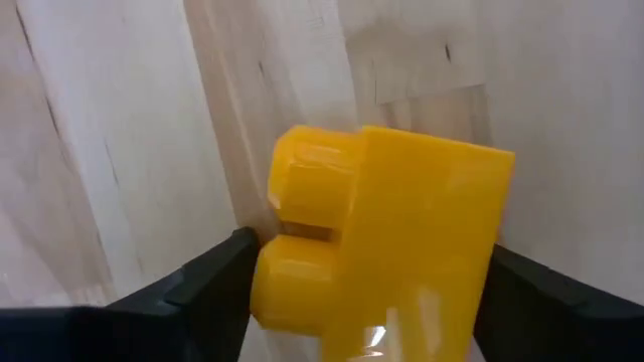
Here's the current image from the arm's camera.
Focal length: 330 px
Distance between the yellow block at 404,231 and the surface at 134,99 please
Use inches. 3.4 in
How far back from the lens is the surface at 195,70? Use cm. 9.8 cm
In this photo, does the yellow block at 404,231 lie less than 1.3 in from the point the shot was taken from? No
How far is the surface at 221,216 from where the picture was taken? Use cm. 10.5 cm
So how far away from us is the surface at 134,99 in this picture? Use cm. 9.8 cm
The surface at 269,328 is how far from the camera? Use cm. 8.0 cm
